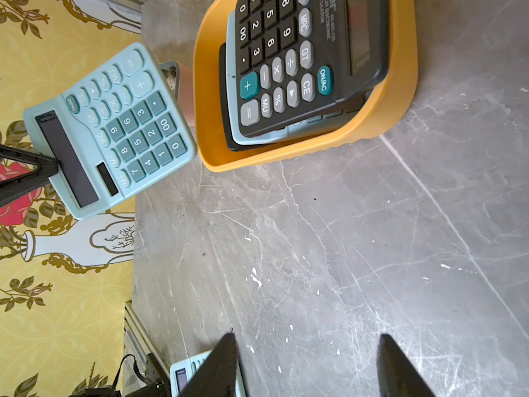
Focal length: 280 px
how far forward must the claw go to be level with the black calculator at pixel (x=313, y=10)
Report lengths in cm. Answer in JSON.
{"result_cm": 16}
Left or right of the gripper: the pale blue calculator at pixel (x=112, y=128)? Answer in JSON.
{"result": "left"}
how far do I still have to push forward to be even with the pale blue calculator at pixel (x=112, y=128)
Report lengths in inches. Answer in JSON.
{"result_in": 9}
